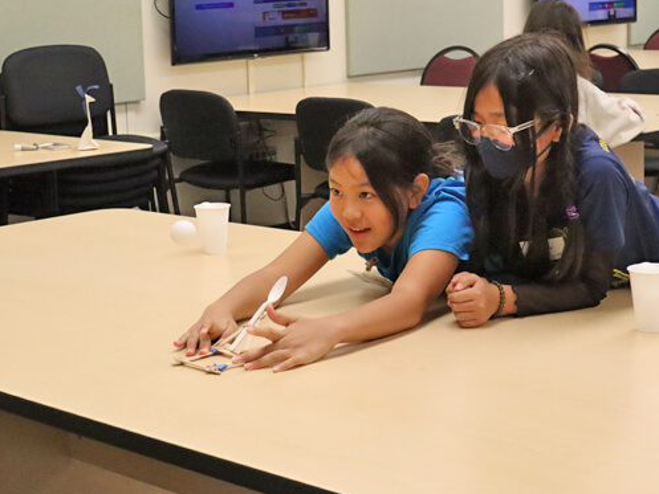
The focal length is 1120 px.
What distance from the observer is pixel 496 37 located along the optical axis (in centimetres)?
726

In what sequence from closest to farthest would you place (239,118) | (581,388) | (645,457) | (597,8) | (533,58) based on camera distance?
(645,457)
(581,388)
(533,58)
(239,118)
(597,8)

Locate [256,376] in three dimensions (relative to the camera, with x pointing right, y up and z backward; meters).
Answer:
(-0.10, -0.17, -1.50)

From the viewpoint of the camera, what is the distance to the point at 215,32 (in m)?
5.40

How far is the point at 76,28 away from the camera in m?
4.86

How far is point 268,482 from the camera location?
1.17m

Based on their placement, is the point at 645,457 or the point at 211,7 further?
the point at 211,7

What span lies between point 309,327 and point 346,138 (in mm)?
386

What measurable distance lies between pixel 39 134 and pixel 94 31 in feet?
2.65

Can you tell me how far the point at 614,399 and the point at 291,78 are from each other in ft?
15.8

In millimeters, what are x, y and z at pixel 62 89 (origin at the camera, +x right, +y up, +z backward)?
(-1102, 652, -4592)

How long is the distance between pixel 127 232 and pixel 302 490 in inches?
54.9

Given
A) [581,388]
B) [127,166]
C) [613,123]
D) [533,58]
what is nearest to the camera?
[581,388]

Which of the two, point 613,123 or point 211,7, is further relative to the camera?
point 211,7

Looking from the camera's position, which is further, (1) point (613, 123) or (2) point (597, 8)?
(2) point (597, 8)

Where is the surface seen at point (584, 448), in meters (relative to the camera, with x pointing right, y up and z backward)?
(0.27, -0.22, -1.20)

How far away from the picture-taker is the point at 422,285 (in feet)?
5.62

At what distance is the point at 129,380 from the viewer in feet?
4.87

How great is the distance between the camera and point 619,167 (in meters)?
1.79

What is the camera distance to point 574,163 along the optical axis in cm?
176

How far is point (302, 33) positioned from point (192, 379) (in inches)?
178

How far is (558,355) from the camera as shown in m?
1.53

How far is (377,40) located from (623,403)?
17.2 feet
